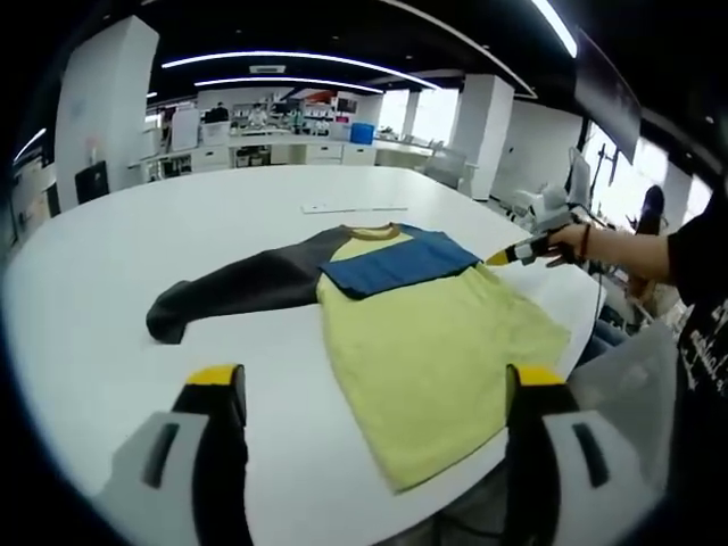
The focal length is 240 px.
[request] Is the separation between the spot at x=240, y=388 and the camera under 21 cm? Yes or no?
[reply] yes
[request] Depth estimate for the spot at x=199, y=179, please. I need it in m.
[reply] 0.750 m
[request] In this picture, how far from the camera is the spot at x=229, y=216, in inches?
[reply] 19.2 in
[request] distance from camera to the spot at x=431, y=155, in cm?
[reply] 280.0 cm
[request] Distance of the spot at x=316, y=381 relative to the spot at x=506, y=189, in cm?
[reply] 519.6 cm
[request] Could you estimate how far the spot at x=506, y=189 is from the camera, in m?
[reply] 4.224 m
